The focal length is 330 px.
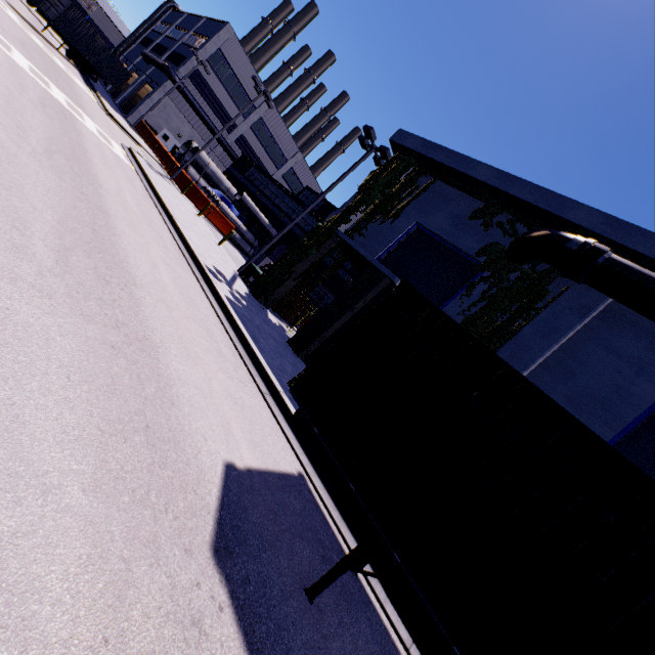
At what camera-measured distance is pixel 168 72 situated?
34125 millimetres

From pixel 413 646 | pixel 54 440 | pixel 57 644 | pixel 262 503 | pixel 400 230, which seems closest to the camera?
pixel 57 644

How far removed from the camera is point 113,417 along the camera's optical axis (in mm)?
3432

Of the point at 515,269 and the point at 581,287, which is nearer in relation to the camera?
the point at 581,287

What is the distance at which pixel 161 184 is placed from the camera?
1808 cm

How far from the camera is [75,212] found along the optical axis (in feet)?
21.3

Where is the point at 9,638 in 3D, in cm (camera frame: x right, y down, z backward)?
(-168, 165, -174)

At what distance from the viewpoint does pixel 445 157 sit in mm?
13812

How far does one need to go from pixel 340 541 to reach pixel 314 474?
131cm

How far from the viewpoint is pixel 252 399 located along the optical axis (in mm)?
6910

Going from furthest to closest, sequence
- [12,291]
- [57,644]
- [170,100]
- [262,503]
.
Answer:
[170,100] → [262,503] → [12,291] → [57,644]

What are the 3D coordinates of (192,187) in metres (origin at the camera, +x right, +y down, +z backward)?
(-10.52, -10.92, -25.59)

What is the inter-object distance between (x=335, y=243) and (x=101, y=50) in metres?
35.4

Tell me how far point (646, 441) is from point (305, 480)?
29.8 feet

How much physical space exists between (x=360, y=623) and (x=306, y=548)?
3.72 feet

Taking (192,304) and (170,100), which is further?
(170,100)

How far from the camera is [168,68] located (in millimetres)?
34094

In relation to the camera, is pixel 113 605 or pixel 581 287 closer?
pixel 113 605

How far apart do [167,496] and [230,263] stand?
625 inches

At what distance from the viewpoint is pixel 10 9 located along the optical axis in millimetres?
22906

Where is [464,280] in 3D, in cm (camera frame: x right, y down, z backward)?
(522, -178, -1251)

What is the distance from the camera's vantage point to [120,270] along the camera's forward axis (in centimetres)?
622

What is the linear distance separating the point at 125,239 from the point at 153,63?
140 ft
